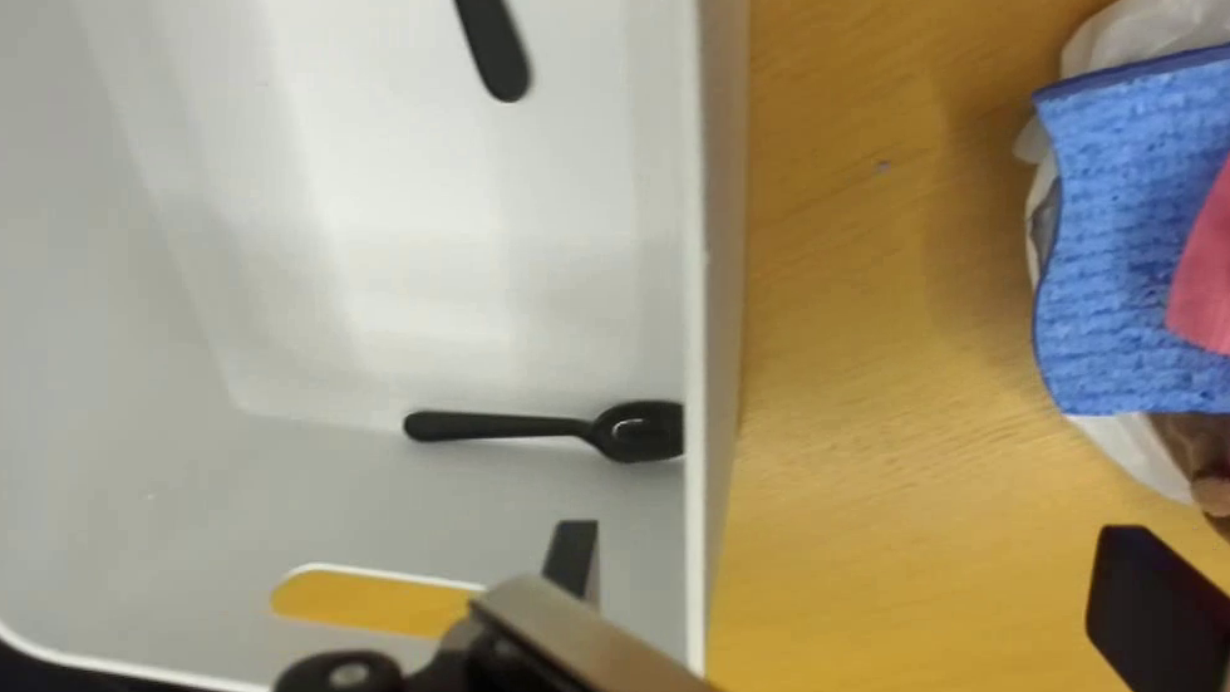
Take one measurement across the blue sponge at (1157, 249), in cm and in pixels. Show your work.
Real size ≈ 11.9 cm
Endpoints: (1157, 59), (1157, 411)
Size in the image = 411 − 59 = 352 px
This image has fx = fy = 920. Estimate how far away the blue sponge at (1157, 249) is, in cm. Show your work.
Distance = focal length × real size / size in the image = 920 × 11.9 / 352 = 31.1 cm
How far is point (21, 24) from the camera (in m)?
0.350
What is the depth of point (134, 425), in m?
0.436
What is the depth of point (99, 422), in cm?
41.7
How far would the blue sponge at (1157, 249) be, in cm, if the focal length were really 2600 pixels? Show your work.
Distance = focal length × real size / size in the image = 2600 × 11.9 / 352 = 87.9 cm
